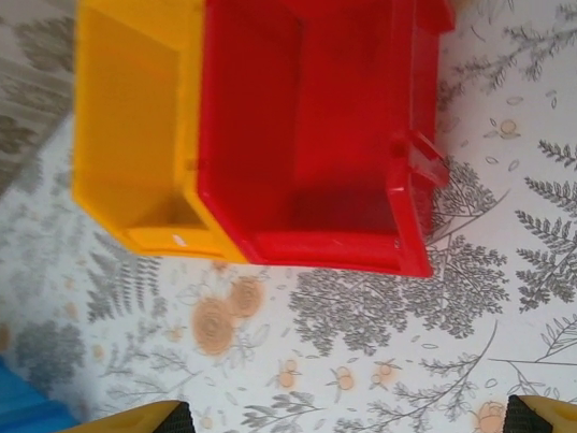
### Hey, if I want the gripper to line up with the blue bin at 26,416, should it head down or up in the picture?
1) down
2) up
1

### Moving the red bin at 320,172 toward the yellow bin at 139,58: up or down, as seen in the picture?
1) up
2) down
1

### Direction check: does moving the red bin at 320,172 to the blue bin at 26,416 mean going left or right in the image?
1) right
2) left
2

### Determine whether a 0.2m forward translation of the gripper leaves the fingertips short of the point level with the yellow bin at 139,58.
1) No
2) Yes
2

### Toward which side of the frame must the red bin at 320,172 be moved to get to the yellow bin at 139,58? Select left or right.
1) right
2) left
2

